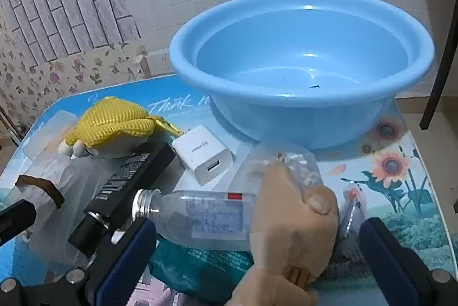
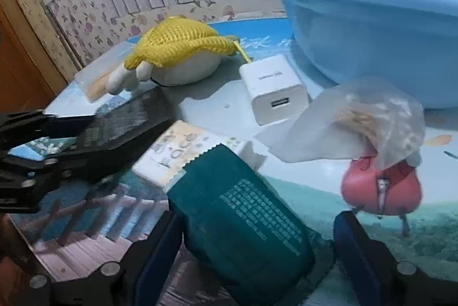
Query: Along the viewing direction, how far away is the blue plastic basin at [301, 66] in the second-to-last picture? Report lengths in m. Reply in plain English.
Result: About 0.344m from the camera.
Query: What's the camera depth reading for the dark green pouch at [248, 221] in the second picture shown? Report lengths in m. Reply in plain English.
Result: The camera is 0.114m from the dark green pouch at [248, 221] in the second picture shown.
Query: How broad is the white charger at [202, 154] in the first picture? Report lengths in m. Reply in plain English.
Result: 0.037m or so.
